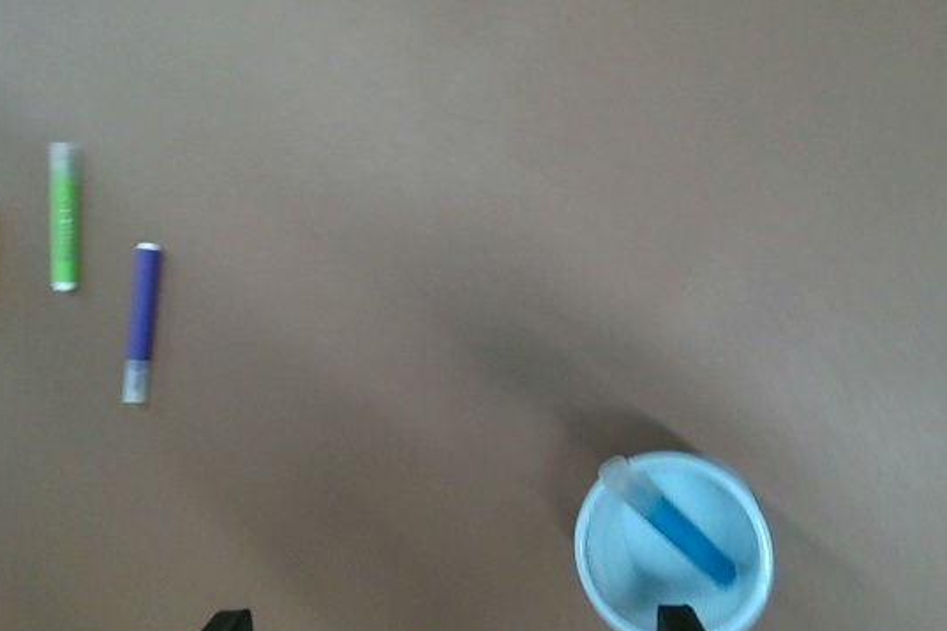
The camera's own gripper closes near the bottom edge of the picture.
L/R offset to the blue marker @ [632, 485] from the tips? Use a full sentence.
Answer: The arm's lateral step to align the jaws with the blue marker @ [632, 485] is 7.4cm right.
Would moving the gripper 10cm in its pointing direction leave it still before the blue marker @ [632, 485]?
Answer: yes
